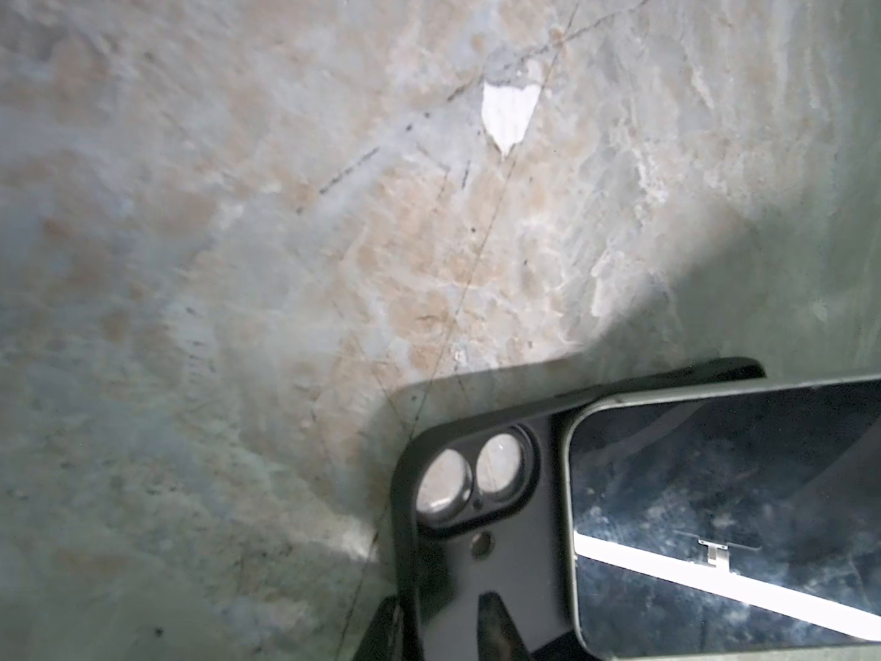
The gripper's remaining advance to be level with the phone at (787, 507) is 2.0 centimeters.
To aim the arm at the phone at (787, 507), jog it 9.2 centimeters right and 1.0 centimeters up.
